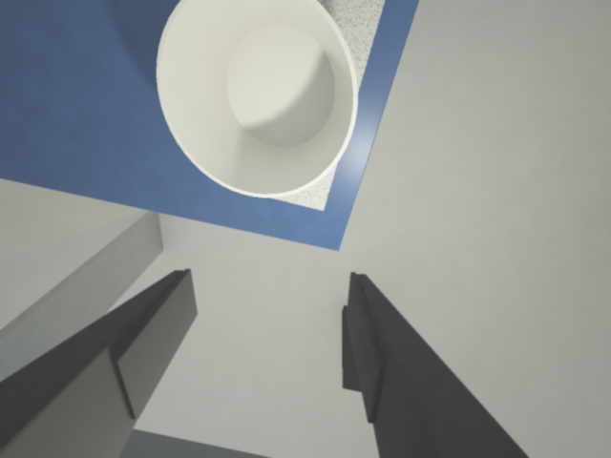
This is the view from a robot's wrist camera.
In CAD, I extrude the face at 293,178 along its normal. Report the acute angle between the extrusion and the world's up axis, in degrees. Approximately 82 deg.
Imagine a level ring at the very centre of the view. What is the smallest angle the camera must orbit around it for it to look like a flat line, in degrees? Approximately 57 deg.
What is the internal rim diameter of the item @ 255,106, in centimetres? Approximately 24.0 centimetres.
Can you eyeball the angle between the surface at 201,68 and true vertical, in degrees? Approximately 9 deg.
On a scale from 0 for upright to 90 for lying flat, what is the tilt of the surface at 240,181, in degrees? Approximately 7 deg.
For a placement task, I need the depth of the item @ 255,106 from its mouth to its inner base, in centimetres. Approximately 16.4 centimetres.
